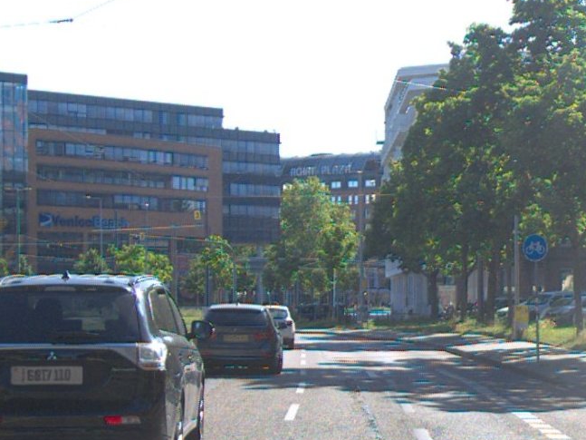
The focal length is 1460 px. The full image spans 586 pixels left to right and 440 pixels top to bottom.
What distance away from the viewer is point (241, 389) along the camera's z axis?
80.3 ft

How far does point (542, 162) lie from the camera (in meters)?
38.4

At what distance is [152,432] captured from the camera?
10985 millimetres

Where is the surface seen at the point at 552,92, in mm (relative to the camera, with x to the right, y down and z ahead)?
(6056, -2867, 33991)

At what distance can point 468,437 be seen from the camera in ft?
53.7

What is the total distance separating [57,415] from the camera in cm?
1093

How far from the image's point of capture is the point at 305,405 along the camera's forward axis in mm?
21187

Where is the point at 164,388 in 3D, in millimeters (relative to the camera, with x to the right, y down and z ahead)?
(-955, 1203, 11038)

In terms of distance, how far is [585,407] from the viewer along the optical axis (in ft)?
69.5

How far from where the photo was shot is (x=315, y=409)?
20.3 metres

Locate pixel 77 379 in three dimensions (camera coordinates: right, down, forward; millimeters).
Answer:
(-1566, 1119, 10895)

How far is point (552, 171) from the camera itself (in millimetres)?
39937
